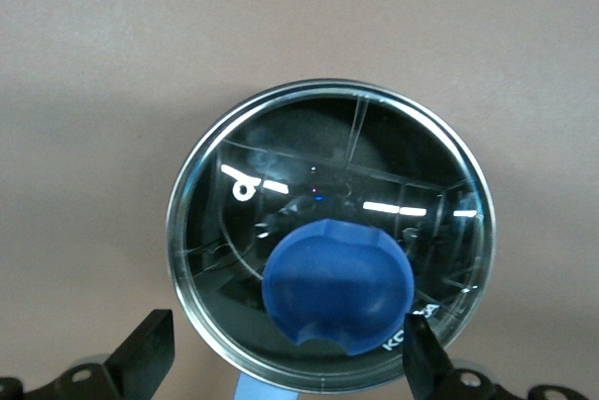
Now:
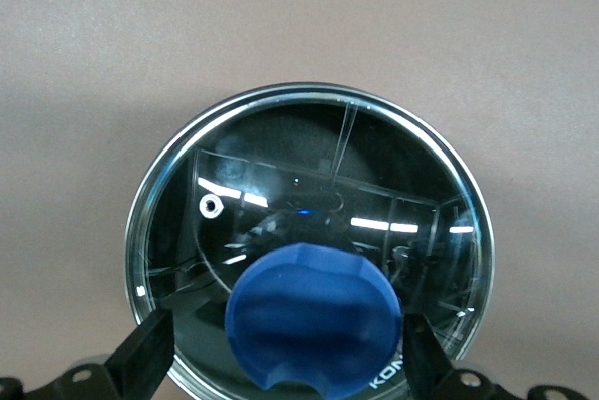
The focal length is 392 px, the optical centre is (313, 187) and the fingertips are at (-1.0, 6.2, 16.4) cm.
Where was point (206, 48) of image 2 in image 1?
[228, 48]
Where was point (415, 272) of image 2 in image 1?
[423, 251]
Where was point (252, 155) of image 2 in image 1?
[272, 145]
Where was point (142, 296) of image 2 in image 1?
[182, 272]
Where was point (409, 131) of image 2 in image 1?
[417, 121]
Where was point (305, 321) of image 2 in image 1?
[330, 287]
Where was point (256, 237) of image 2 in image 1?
[282, 217]
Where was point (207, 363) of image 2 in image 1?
[236, 332]
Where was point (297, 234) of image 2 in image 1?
[320, 214]
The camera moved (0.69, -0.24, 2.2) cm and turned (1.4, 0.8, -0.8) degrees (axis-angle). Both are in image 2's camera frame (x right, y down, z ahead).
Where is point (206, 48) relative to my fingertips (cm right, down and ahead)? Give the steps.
Match in image 1: (228, 48)
Lens distortion: small
Corrected for the turn = (228, 48) rotated by (-1.4, -0.8, 0.8) degrees = (225, 57)
Disparity in x = 225 − 206 = 19 px
Pixels from centre = 225 − 313 = -88 px
Depth = (focal length × move right − pixels from centre × move ahead) ÷ disparity = (392 × 0.69 − (-88) × 2.2) ÷ 19 = (270.48 − (-193.6)) ÷ 19 = 464.08 ÷ 19 = 24.4 cm
Right of the camera = (x − centre x) × depth ÷ focal length = (206 − 313) × 24.4 ÷ 392 = -6.7 cm
Down from the camera = (y − centre y) × depth ÷ focal length = (48 − 187) × 24.4 ÷ 392 = -8.7 cm
Offset = (right, down, depth) − fingertips = (-6.7, -8.7, 24.4) − (-1.0, 6.2, 16.4) = (-5.7, -14.9, 8.0) cm
Would the fingertips close on that exact spot? no
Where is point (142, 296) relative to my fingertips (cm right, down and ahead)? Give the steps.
Match in image 1: (182, 272)
Lens distortion: small
Corrected for the turn = (182, 272) rotated by (-1.4, -0.8, 0.8) degrees = (174, 281)
Disparity in x = 174 − 142 = 32 px
Pixels from centre = 174 − 313 = -139 px
Depth = (focal length × move right − pixels from centre × move ahead) ÷ disparity = (392 × 0.69 − (-139) × 2.2) ÷ 32 = (270.48 − (-305.8)) ÷ 32 = 576.28 ÷ 32 = 18.0 cm
Right of the camera = (x − centre x) × depth ÷ focal length = (142 − 313) × 18.0 ÷ 392 = -7.9 cm
Down from the camera = (y − centre y) × depth ÷ focal length = (296 − 187) × 18.0 ÷ 392 = 5.0 cm
Offset = (right, down, depth) − fingertips = (-7.9, 5.0, 18.0) − (-1.0, 6.2, 16.4) = (-6.9, -1.2, 1.6) cm
Would the fingertips close on that exact spot? no
